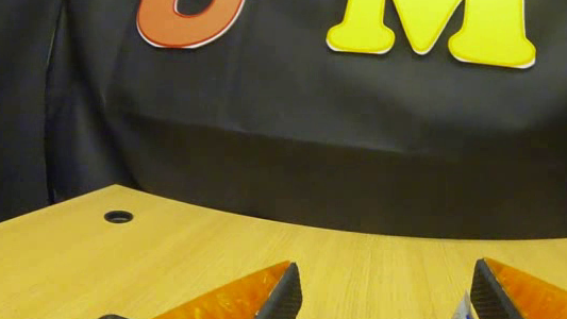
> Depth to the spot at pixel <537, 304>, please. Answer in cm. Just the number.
8
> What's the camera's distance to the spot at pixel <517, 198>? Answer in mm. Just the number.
477
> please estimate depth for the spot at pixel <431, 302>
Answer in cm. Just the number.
34
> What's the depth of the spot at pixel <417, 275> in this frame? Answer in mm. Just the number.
408
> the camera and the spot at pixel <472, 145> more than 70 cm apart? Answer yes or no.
No
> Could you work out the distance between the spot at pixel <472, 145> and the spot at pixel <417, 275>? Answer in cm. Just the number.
25
